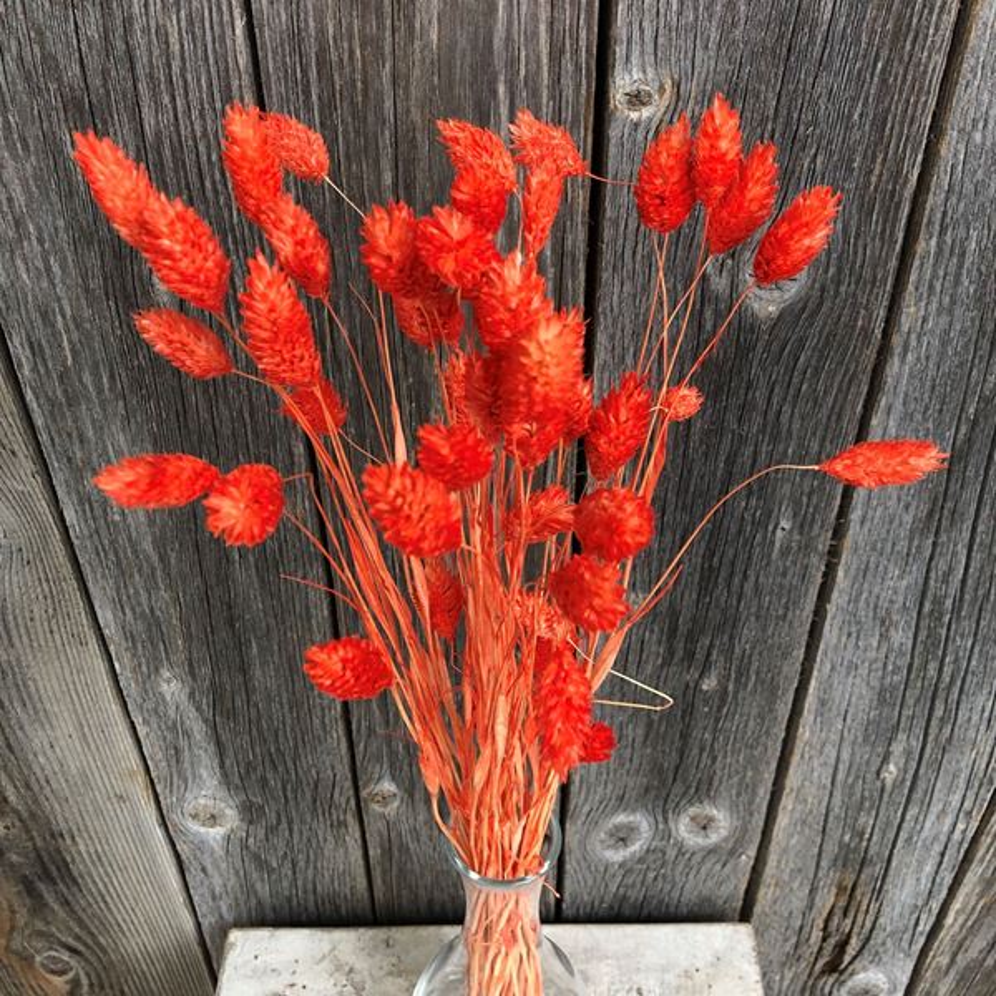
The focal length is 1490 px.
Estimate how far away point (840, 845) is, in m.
0.86
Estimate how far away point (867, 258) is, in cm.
68.7
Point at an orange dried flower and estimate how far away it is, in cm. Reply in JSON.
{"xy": [561, 706], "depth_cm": 54.4}
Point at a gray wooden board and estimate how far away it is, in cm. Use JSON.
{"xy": [417, 948], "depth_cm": 84.6}
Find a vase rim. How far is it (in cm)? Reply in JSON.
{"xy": [522, 880], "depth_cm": 67.1}
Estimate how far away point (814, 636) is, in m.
0.78
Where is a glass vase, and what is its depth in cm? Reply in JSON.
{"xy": [502, 940], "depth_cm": 69.7}
